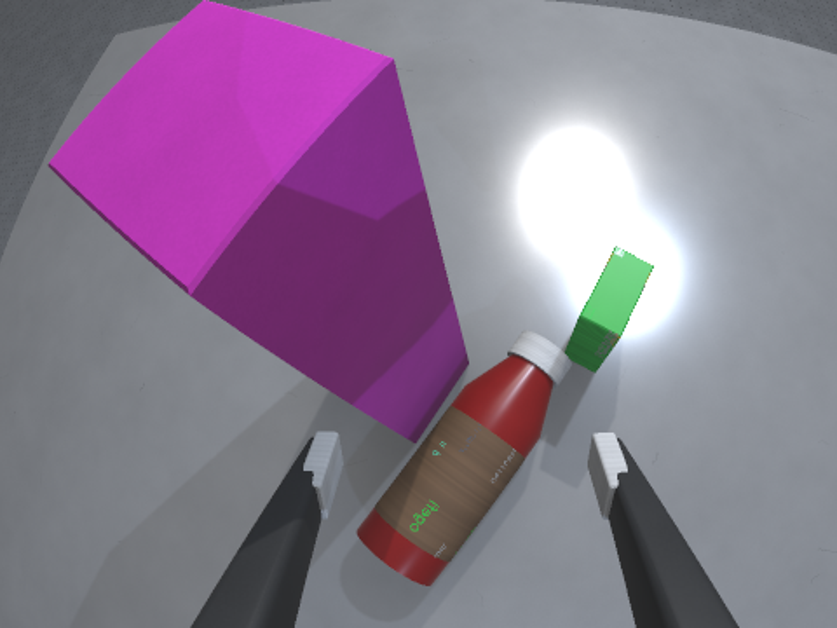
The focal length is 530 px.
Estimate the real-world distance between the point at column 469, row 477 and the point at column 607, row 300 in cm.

9.7

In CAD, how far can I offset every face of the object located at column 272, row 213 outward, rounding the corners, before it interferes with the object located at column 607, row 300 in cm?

5.1

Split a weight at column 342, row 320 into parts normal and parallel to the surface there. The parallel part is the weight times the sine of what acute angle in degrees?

90

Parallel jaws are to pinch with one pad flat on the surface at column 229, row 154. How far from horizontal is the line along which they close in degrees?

90

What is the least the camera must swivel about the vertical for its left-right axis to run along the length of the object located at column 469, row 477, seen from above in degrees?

52

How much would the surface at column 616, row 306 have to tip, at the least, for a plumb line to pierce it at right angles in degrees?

0

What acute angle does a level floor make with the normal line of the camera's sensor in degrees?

68

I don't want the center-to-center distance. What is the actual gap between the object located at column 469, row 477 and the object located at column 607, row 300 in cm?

0.8

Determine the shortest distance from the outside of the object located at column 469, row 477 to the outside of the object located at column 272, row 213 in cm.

0.7

